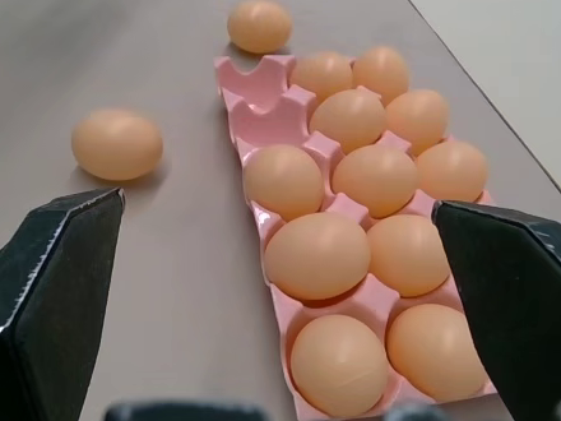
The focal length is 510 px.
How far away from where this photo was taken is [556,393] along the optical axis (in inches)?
2.82

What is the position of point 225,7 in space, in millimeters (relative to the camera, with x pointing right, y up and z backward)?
(-45, 169, -406)

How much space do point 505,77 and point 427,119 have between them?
17.0 centimetres

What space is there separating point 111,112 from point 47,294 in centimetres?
21.3

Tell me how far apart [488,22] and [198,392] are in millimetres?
439

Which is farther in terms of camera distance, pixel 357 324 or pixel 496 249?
pixel 357 324

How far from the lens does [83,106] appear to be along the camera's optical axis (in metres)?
0.301

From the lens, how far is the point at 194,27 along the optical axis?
0.380 metres

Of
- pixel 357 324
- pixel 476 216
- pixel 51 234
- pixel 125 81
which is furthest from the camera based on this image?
pixel 125 81

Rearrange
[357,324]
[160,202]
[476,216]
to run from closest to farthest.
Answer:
1. [476,216]
2. [357,324]
3. [160,202]

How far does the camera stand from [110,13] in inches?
14.49

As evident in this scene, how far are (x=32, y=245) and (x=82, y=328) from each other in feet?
0.054

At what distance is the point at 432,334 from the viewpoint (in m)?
0.212

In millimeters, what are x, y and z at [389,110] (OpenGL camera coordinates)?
(67, 62, -310)

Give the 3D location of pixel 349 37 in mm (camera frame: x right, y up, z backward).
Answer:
(58, 144, -414)

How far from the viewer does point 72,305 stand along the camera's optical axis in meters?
0.071

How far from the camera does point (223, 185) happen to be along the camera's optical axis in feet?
0.946

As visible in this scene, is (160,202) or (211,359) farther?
(160,202)

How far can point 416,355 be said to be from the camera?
210 mm

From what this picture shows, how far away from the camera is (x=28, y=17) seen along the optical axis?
346 mm

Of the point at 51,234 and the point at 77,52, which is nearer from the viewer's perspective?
the point at 51,234

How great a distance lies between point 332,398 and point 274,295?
4.7 cm

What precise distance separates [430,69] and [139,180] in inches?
10.16
